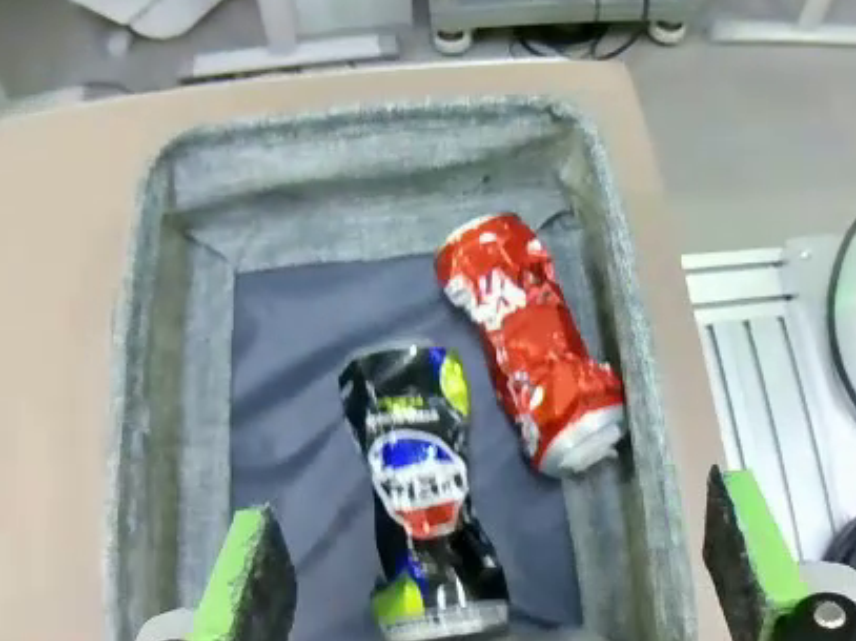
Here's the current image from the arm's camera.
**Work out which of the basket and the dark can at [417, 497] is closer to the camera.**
The dark can

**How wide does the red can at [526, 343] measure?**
4.4 cm

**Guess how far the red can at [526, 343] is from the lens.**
34.5 cm

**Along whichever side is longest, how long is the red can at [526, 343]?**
12.9 cm

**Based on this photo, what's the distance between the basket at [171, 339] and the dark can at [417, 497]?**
15.3 cm

